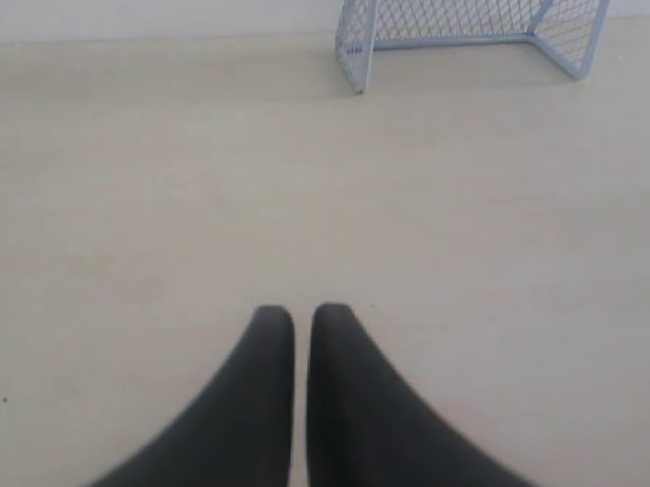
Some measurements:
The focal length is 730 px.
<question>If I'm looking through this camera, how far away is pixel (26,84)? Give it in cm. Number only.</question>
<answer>58.7</answer>
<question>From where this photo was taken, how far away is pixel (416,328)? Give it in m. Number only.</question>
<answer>0.385</answer>
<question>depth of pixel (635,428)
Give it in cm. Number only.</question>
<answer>33.9</answer>
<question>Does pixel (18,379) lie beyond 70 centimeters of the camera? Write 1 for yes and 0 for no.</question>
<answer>0</answer>
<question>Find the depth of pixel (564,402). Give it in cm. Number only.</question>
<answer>35.1</answer>
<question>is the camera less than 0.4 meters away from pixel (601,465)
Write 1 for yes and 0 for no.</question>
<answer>1</answer>
